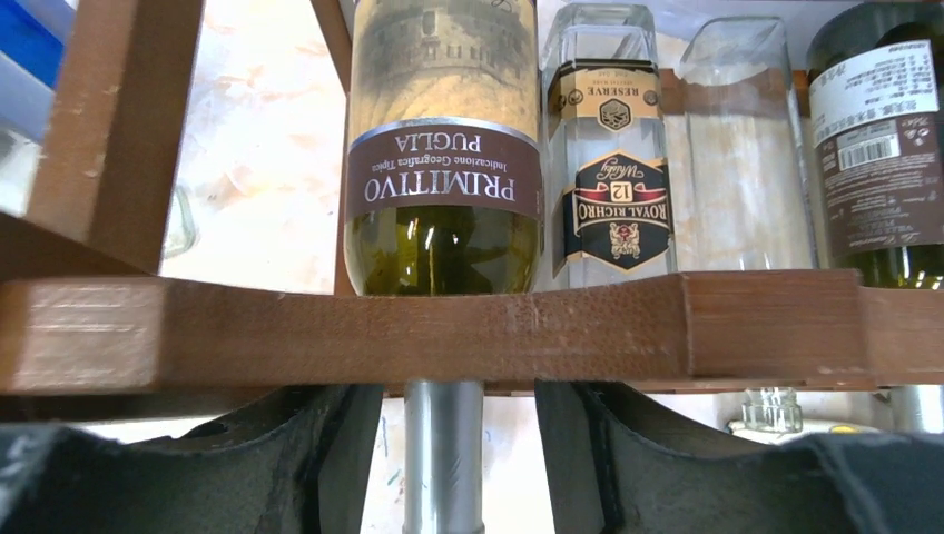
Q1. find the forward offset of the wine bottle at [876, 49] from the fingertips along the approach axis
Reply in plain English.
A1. Approx. 8.4 inches.

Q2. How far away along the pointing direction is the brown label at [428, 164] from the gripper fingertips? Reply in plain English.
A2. Roughly 1.7 inches.

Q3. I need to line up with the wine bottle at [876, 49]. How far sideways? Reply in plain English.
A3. 10.0 inches to the right, more or less.

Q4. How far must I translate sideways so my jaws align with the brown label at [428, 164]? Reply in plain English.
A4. Around 0.4 inches to the left.

